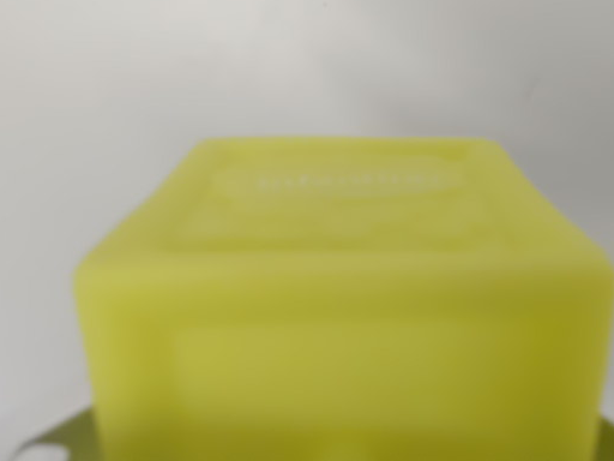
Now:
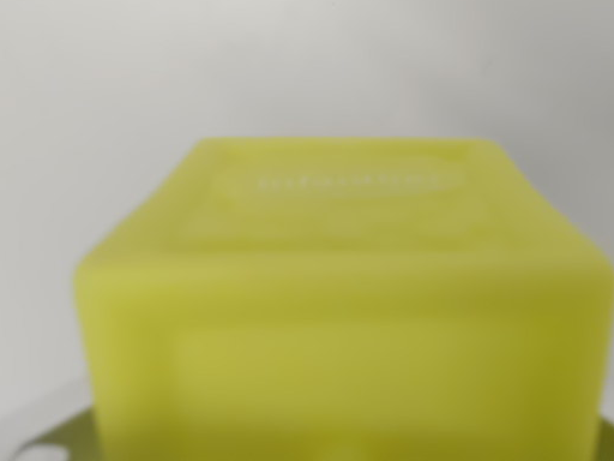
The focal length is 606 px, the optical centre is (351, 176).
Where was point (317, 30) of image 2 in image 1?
[305, 41]
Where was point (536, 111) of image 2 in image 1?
[596, 146]
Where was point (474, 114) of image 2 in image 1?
[513, 151]
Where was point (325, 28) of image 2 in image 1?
[316, 37]
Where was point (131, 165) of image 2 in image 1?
[62, 217]
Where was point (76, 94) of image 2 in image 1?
out of view
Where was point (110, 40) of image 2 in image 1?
[29, 54]
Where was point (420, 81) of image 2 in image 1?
[442, 107]
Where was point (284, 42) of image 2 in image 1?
[262, 57]
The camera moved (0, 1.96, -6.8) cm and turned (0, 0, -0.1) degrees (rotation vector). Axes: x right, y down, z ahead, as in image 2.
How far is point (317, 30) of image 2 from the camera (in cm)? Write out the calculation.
Same point in image 1: (305, 41)
Lens distortion: small
With the camera's turn undone = (305, 41) rotated by (0, 0, 0.1) degrees = (305, 41)
Parallax in x = 305 - 317 = -12 px
Pixels from centre = 305 - 351 = -46 px
Depth = (focal length × move right - pixels from centre × move ahead) / parallax = (606 × 0 - (-46) × (-6.8)) / (-12) = (0 - 312.8) / (-12) = -312.8 / (-12) = 26.1 cm
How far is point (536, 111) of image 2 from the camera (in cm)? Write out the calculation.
Same point in image 1: (596, 146)
Lens distortion: small
With the camera's turn undone = (596, 146) rotated by (0, 0, 0.1) degrees = (596, 146)
Parallax in x = 596 - 536 = 60 px
Pixels from centre = 596 - 351 = 245 px
Depth = (focal length × move right - pixels from centre × move ahead) / parallax = (606 × 0 - 245 × (-6.8)) / 60 = (0 - (-1666)) / 60 = 1666 / 60 = 27.8 cm
